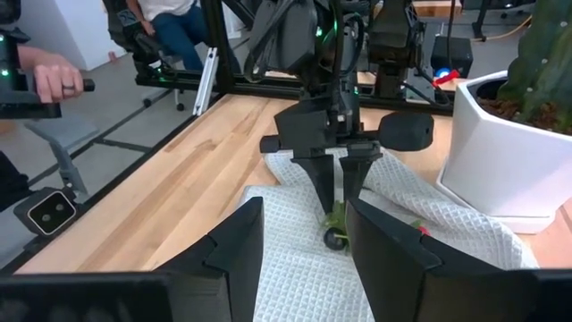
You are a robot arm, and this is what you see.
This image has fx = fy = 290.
Input: Give me the range from the camera to the surface at (247, 289). A rough figure will do. Reply in plain English.
Output: Roughly 3 inches from the viewpoint.
Input: How far away from the viewer does the surface at (506, 243) sit? A rough figure will do. Reply in plain English.
Output: About 11 inches.
Input: Calculate the distance from the surface at (141, 24) to the surface at (108, 143). A rough figure will do. Reply in plain English.
Output: Around 70 inches, point to point.
Input: The surface at (190, 207) or the surface at (356, 19), farther from camera? Reply in plain English.
Output: The more distant is the surface at (190, 207).
Input: Of the two, the surface at (457, 205) and the surface at (108, 143), which one is farther back? Reply in plain English.
Output: Farther: the surface at (108, 143)
Input: What's the depth to the surface at (141, 24)? A rough figure will do. Reply in plain English.
Output: That's 27 inches.
Input: Now find how far the surface at (190, 207) is from the surface at (247, 289). A rough figure will do. Reply in plain English.
Output: 13 inches or so.
Input: Measure the straight-line distance from the surface at (356, 19) to the surface at (457, 205). A rough figure will do. Reply in plain English.
Output: About 9 inches.
